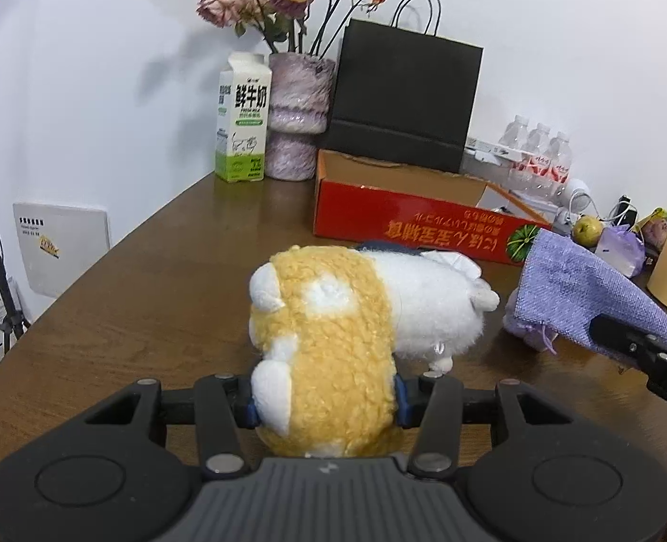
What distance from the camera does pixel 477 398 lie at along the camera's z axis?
0.097 metres

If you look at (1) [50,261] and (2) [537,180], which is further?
(1) [50,261]

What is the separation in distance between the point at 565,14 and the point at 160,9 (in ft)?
3.102

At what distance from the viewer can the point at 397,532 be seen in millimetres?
42

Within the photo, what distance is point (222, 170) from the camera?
0.605 meters

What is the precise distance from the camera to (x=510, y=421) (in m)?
0.074

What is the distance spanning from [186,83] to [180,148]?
154 mm

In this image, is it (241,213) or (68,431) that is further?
(241,213)

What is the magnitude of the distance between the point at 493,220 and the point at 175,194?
2.319 feet

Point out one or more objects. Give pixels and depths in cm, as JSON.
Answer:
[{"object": "milk carton", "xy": [243, 137], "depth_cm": 57.5}, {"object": "black paper bag", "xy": [402, 99], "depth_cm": 58.3}, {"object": "brown table", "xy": [140, 289], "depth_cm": 28.2}]

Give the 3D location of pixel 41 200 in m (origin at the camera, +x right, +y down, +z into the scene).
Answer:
(-0.887, -0.216, 0.790)

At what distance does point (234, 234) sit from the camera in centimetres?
41.1

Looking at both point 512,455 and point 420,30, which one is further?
point 420,30

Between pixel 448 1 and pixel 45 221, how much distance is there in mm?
1224

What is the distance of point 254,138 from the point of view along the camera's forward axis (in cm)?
58.8

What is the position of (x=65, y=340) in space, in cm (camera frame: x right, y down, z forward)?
(-20.1, 5.2, 20.7)

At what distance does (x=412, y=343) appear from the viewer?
0.495 ft

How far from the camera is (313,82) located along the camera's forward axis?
22.23 inches
